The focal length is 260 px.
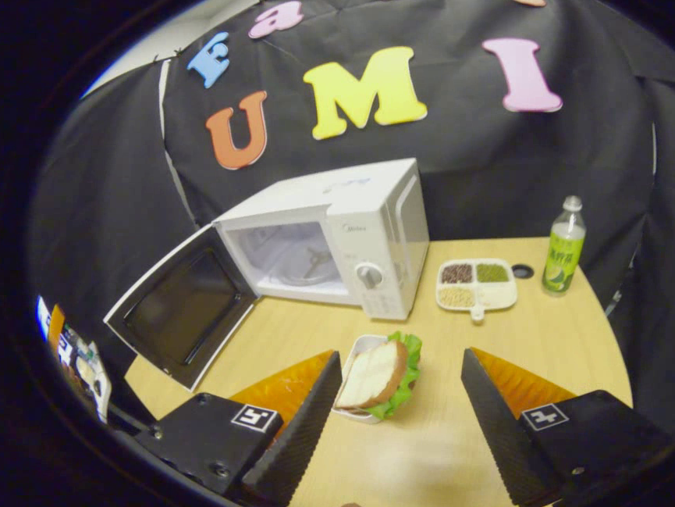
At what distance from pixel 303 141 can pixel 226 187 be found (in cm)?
39.5

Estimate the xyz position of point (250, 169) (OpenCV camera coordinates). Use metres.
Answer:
(-0.348, -0.356, 0.865)

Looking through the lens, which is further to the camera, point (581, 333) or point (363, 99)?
point (363, 99)

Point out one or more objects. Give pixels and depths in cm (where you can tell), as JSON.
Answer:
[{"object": "white dish", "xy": [369, 342]}, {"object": "microwave", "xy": [367, 219], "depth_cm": 31.7}, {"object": "divided snack tray", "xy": [477, 283], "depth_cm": 44.3}, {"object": "green bottle", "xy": [562, 243], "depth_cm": 28.1}]

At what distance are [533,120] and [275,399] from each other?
762 mm

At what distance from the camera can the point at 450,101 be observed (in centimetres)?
49.2

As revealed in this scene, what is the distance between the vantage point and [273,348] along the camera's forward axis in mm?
462

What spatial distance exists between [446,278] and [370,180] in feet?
0.920

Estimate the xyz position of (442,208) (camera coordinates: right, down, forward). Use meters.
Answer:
(0.301, -0.151, 0.671)

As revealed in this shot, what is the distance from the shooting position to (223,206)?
96.6 centimetres

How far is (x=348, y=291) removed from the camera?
478 mm

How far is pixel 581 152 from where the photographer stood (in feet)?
1.214

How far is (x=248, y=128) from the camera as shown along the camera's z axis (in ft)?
2.534

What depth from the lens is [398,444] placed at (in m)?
0.223

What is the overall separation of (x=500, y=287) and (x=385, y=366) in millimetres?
327

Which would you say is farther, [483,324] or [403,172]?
[403,172]

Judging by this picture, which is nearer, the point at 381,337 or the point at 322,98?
the point at 381,337

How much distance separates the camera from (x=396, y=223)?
361mm
